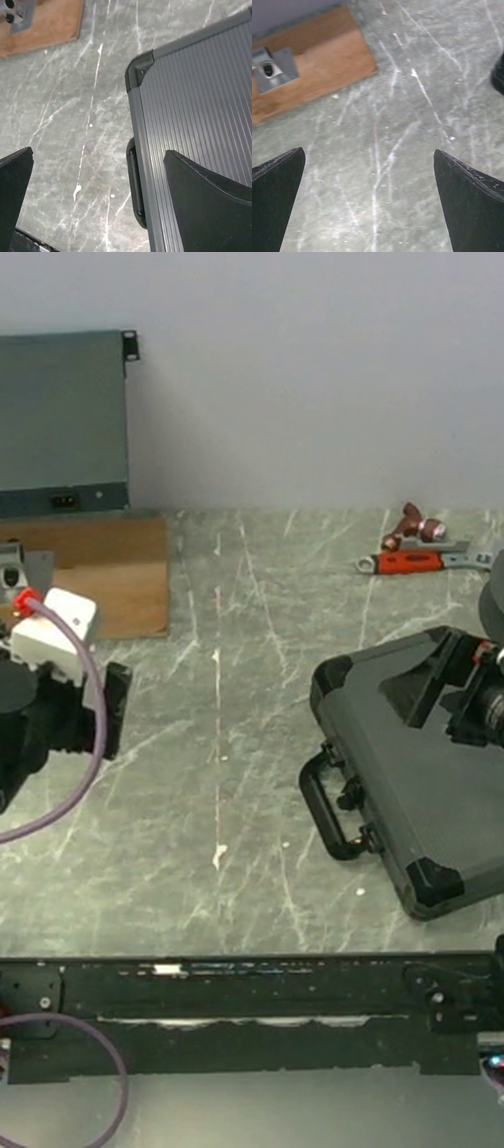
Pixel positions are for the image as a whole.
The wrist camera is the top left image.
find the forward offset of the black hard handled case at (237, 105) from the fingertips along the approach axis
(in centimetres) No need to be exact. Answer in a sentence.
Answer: The black hard handled case at (237, 105) lies ahead of the gripper tips, along the gripper axis, by 8 cm.
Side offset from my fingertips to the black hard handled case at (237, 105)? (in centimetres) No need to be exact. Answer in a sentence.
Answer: The left-right offset of the black hard handled case at (237, 105) with respect to the end effector is 14 cm right.
